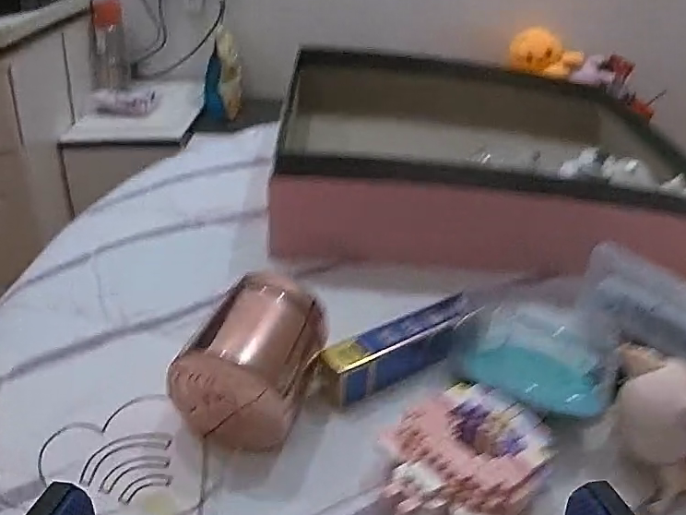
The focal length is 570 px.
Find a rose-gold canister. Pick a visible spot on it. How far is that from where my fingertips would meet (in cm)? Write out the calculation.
Where the fingertips would meet: pixel (322, 471), depth ≈ 13.1 cm
Rose-gold canister: pixel (237, 383), depth ≈ 17.6 cm
Ahead = object depth - fingertip depth = 17.6 - 13.1 = 4.5 cm
Right of the fingertips ≈ -2.7 cm
Down from the fingertips ≈ -1.6 cm
Straight-line distance = sqrt(ahead^2 + right^2 + down^2) = sqrt(4.5^2 + (-2.7)^2 + (-1.6)^2) = 5.5 cm
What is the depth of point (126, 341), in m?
0.23
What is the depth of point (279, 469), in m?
0.19
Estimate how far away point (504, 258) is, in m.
0.29
